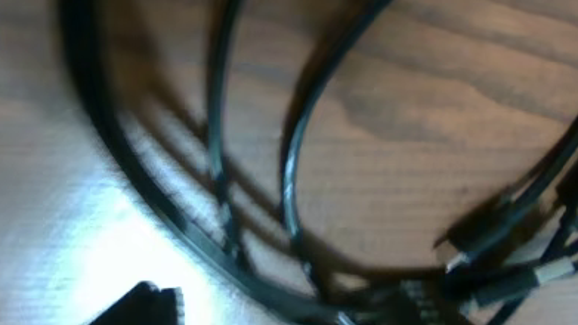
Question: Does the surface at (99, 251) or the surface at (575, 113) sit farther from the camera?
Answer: surface at (575, 113)

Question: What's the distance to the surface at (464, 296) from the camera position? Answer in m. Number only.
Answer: 0.17

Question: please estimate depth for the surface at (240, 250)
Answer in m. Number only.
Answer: 0.15

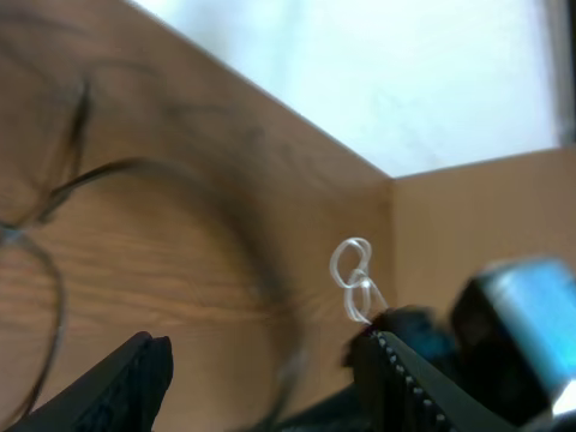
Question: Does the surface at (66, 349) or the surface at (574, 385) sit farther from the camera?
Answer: surface at (66, 349)

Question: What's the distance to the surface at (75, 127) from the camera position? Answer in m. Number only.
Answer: 0.36

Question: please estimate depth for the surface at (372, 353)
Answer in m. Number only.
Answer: 0.08

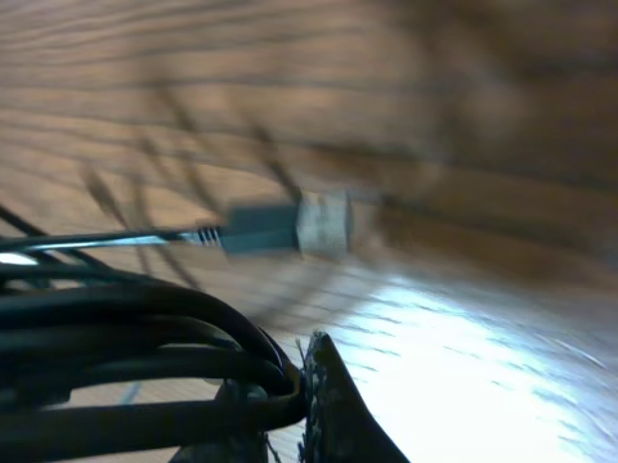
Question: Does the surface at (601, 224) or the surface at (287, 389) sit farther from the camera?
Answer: surface at (601, 224)

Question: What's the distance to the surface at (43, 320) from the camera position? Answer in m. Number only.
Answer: 0.08

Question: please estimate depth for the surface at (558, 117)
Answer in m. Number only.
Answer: 0.10

